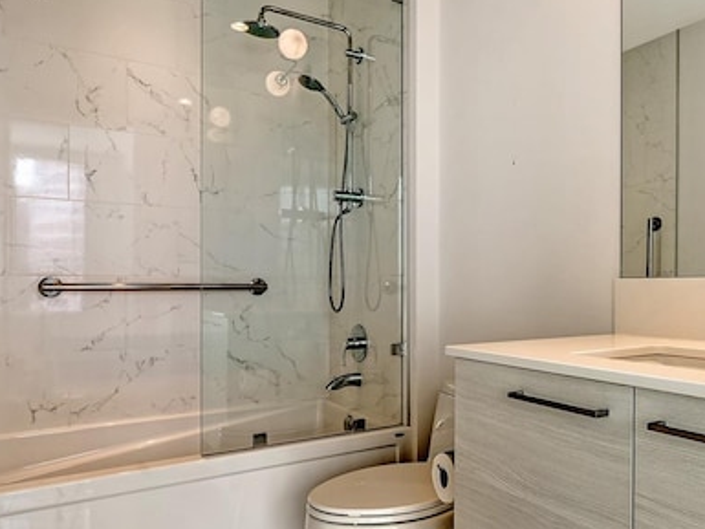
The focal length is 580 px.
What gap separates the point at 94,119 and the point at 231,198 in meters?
0.76

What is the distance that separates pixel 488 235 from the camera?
2.03 metres

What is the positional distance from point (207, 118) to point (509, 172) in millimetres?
1170

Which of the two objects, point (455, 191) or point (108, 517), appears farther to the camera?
point (455, 191)

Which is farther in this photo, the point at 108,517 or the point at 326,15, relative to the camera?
the point at 326,15

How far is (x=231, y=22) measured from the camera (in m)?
2.29

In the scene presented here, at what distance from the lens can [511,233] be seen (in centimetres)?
192

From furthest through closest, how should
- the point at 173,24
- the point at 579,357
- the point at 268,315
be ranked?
1. the point at 173,24
2. the point at 268,315
3. the point at 579,357

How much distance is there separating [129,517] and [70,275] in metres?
1.16

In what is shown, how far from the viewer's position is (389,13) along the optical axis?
2408mm

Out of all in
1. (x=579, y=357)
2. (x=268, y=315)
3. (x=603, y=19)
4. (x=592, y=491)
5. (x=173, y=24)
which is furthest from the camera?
(x=173, y=24)

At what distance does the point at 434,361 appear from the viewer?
2263mm

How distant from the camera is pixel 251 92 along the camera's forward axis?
231 centimetres

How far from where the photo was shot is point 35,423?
8.05 feet

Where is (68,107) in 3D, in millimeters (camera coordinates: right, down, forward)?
(-1130, -634, 2558)

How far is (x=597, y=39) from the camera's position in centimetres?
163

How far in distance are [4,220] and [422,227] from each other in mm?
1615

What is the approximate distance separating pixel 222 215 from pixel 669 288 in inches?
62.9

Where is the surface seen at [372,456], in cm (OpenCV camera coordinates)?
(8, 71, 209)

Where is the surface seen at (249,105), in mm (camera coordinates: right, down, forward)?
(-378, -607, 2310)

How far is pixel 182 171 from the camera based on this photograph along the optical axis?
8.98 feet

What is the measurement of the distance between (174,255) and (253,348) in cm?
75
